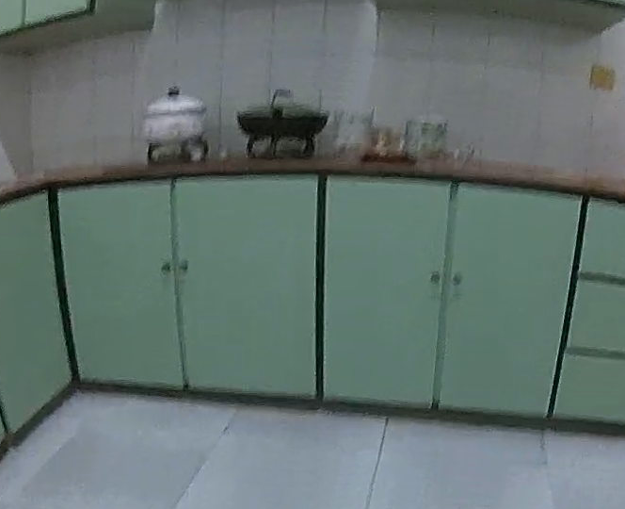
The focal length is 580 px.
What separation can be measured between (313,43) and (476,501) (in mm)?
1673

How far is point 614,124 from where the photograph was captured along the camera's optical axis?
1893 millimetres

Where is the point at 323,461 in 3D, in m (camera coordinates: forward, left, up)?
(1.540, -0.024, -0.573)

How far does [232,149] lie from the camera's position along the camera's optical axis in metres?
2.236

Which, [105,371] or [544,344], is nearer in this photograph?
[544,344]

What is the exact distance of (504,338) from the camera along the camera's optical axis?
5.296 feet

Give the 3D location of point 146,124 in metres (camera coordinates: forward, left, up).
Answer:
(1.946, 0.582, 0.475)

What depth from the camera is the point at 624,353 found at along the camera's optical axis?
153.2cm

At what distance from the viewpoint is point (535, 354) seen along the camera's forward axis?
1.603 m

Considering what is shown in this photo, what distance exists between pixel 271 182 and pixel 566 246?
85.1 centimetres

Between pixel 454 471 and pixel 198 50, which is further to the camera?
pixel 198 50

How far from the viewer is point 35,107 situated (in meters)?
2.395

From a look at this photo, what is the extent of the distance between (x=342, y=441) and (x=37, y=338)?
1076 mm

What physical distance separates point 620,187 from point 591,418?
0.731 meters

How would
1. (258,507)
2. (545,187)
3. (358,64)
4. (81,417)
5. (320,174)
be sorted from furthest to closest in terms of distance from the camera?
(358,64), (81,417), (320,174), (545,187), (258,507)

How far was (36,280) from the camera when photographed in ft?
5.851

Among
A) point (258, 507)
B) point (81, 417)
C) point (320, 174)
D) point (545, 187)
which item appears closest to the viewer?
point (258, 507)

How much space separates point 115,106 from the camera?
2313 mm

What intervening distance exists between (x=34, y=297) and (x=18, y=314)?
99mm

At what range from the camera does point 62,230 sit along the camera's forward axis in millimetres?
1874

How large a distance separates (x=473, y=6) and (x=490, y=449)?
146.2 cm

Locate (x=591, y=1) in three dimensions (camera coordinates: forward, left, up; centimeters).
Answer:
(145.2, -75.3, 80.0)

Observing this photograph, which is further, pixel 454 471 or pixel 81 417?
pixel 81 417
